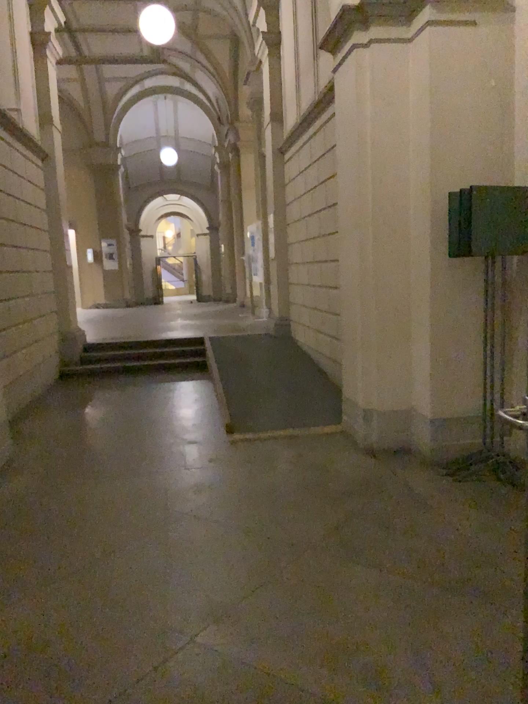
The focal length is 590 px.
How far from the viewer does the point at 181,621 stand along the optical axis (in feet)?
7.67

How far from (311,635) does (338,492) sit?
1.42 meters

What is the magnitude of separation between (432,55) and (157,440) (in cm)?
344

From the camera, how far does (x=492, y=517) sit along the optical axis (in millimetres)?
3172

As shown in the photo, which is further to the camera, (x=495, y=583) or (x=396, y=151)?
(x=396, y=151)

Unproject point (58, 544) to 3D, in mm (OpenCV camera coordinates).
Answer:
(-1060, 1035, 3033)

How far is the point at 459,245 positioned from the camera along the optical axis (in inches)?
145

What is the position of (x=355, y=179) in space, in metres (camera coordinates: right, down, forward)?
(0.65, -1.17, 4.14)

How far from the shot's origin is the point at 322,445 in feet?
14.9

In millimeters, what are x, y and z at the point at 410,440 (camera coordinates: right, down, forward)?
(1059, 691, 4234)

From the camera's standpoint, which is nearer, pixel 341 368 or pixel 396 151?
pixel 396 151

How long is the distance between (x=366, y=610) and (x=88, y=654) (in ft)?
3.55

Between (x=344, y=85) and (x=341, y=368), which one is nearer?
(x=344, y=85)

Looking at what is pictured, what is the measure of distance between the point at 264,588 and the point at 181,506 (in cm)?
105

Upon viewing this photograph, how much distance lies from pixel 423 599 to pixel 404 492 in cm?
116

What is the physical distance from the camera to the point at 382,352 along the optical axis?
429 centimetres

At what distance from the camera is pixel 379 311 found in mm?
4266

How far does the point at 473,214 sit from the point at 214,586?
2525 mm

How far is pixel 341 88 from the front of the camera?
4.13m

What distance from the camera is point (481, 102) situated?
376cm

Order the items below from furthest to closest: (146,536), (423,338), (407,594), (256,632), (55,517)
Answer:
1. (423,338)
2. (55,517)
3. (146,536)
4. (407,594)
5. (256,632)

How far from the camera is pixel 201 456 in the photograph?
4363mm

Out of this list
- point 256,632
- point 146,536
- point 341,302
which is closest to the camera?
point 256,632
